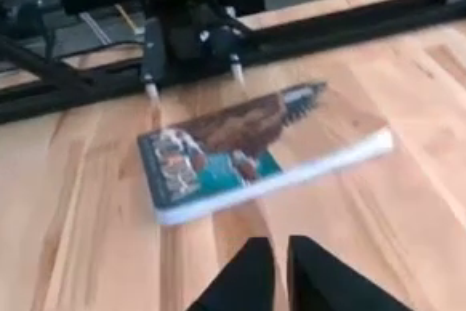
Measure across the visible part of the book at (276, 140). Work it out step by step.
Actual size: about 21.4 cm
Edges: (147, 183), (368, 110)
Size in pixels = sqrt((368 - 147)^2 + (183 - 110)^2) = 233 px
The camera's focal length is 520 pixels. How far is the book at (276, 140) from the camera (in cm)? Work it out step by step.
Depth = focal length * actual size / size in pixels = 520 * 21.4 / 233 = 47.8 cm
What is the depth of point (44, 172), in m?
0.530
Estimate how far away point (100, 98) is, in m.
0.634
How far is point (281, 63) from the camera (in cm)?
62.4
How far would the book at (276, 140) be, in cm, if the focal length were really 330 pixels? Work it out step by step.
Depth = focal length * actual size / size in pixels = 330 * 21.4 / 233 = 30.3 cm
